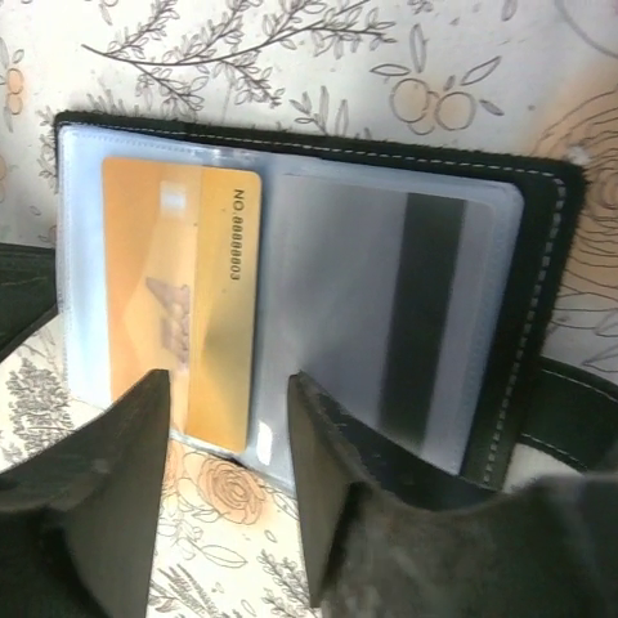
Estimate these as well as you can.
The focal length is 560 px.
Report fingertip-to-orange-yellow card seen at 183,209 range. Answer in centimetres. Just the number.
5.0

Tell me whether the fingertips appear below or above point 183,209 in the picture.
below

